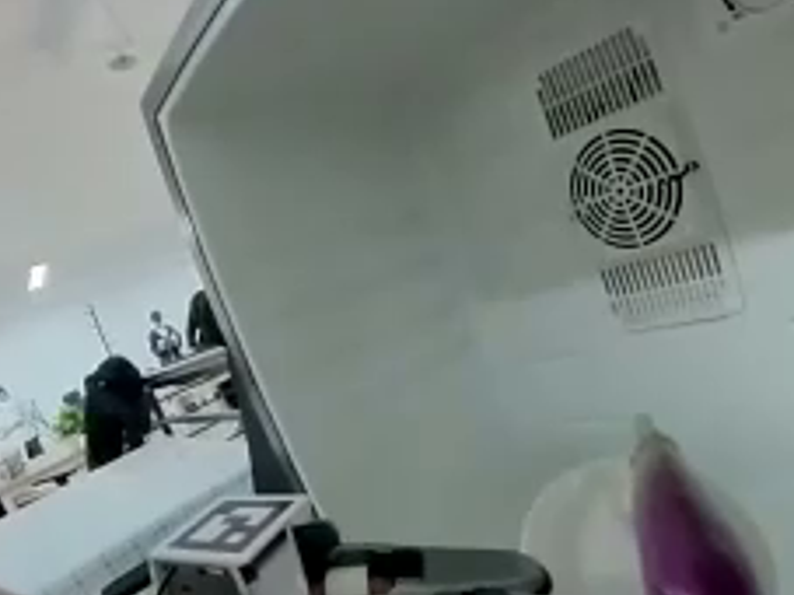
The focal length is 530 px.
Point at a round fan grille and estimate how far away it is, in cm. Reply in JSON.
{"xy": [627, 180], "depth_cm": 35.7}
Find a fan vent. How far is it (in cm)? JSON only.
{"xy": [603, 78], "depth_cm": 33.8}
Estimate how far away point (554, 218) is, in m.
0.406
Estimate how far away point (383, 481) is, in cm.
40.5
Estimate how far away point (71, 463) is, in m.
2.732
